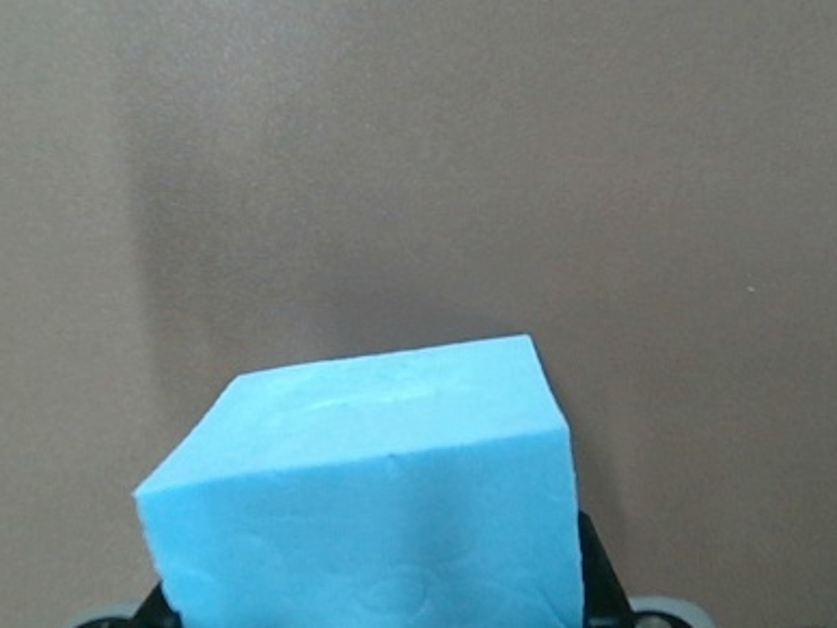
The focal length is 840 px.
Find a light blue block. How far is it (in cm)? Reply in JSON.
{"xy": [359, 525], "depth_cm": 11.2}
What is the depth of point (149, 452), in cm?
17.4
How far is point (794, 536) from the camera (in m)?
0.181
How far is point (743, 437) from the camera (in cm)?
17.8
